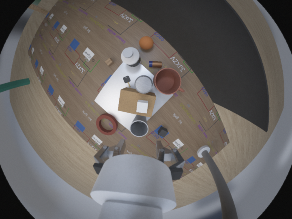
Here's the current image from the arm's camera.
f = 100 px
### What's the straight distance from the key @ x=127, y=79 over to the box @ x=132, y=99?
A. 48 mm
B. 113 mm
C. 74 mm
B.

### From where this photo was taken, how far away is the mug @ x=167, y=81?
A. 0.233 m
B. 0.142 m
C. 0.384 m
C.

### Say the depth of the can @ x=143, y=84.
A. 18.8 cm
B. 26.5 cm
B.

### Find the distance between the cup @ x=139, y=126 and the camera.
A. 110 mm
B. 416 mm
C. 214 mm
B.

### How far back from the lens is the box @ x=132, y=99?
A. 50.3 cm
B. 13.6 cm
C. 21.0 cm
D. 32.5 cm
D.

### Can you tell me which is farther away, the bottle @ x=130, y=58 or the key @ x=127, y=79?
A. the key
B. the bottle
A.

